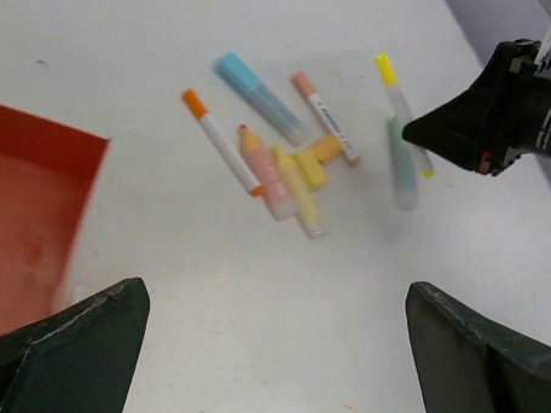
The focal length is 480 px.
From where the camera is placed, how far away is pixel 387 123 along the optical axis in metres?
0.58

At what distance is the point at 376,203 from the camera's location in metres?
0.52

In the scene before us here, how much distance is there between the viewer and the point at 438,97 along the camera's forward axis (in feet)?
2.10

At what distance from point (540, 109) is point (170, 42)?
1.136 feet

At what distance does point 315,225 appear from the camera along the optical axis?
1.537ft

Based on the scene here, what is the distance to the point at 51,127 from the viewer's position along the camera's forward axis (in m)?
0.28

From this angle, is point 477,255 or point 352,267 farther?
point 477,255

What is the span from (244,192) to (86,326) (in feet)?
1.16

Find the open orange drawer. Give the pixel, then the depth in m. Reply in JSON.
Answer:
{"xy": [36, 149], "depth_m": 0.295}

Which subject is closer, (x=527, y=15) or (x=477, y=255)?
(x=477, y=255)

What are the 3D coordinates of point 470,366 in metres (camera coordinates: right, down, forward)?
(0.039, 0.032, 0.092)

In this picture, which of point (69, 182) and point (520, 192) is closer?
point (69, 182)

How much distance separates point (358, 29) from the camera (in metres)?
0.62

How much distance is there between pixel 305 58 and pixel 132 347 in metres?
0.48

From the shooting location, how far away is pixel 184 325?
0.39 metres

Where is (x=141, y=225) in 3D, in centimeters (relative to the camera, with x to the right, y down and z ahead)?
(-11.3, 1.6, 40.8)

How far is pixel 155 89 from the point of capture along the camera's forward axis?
46.3 centimetres

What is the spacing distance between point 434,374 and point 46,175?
0.922 feet
